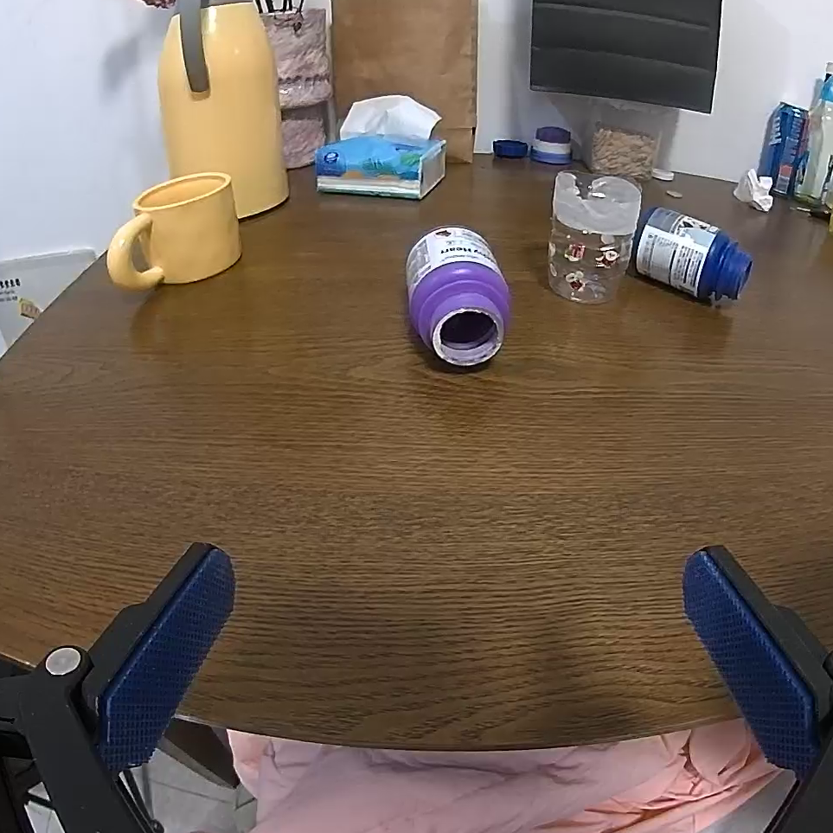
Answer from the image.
Input: Does the purple bottle located at [458, 290] measure less than 13 cm from side to side? Return JSON.
Output: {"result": true}
Input: If I'm looking through this camera, how far away is the purple bottle located at [458, 290]? [centimeters] Return JSON.
Output: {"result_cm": 30}
Input: Find which of the tissue box located at [362, 165] and the yellow mug lies farther from the camera. Return JSON.
Output: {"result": "tissue box"}
Input: How far does the tall yellow thermos jug lie from the point of view of this shot? [centimeters] Return JSON.
Output: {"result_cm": 43}
Input: Find the real distance, not the image one, between the blue bottle located at [678, 251] and the purple bottle located at [458, 290]. [centimeters] Return JSON.
Output: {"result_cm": 21}
